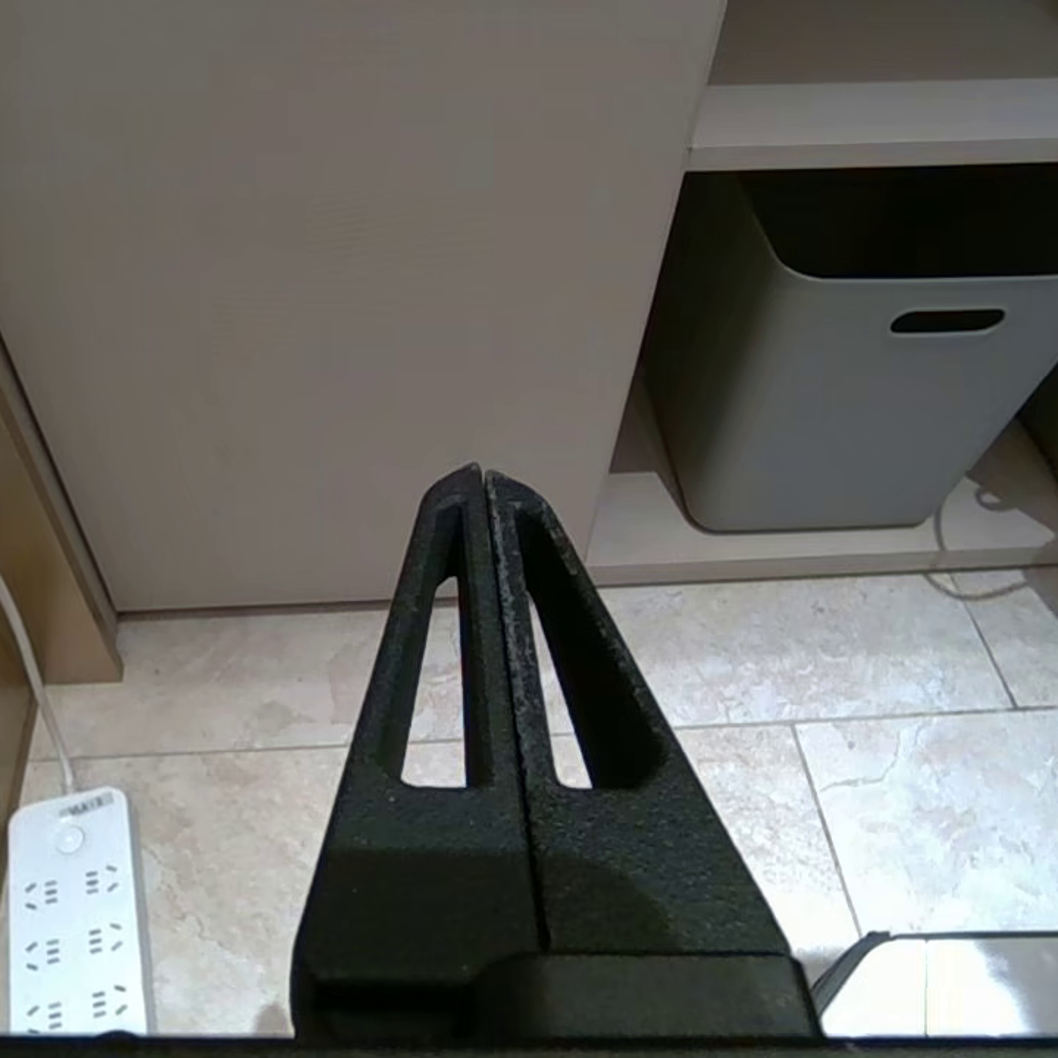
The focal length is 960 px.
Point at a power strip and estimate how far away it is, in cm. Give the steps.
Location: (77, 894)
Endpoints: (9, 912), (142, 910)
Size in the image = √((142 - 9)² + (912 - 910)²) = 133 px
Real size ≈ 9.5 cm
Distance from the camera = focal length × real size / size in the image = 960 × 9.5 / 133 = 68.6 cm
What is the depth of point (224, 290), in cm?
56.1
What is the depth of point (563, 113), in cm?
49.2
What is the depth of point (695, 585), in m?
0.880
